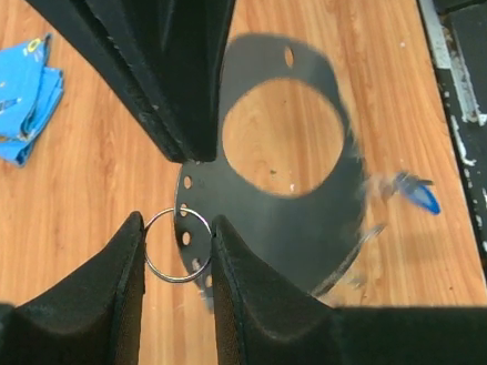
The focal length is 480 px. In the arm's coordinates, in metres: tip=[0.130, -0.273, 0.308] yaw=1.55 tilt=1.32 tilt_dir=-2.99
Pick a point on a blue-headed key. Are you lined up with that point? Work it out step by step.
Blue-headed key: at (414, 192)
Going straight down, the gripper lands at: (387, 307)
Offset right in the image: about 0.032 m
Offset up in the image: about 0.090 m
Image right, in the arm's axes = (cos(yaw), sin(yaw)) = (cos(1.55), sin(1.55)) = (0.021, 1.000)
Image up, in the arm's axes = (-sin(yaw), cos(yaw)) = (-1.000, 0.021)
Move = offset right * image right + offset up * image up = 0.032 * (0.021, 1.000) + 0.090 * (-1.000, 0.021) = (-0.089, 0.034) m
Target = tip + move = (0.130, -0.273) + (-0.089, 0.034) = (0.041, -0.239) m
Length of the move = sqrt((-0.089)^2 + 0.034^2) = 0.095 m
Lined up (within 0.02 m)? 0.095 >= 0.02, so no
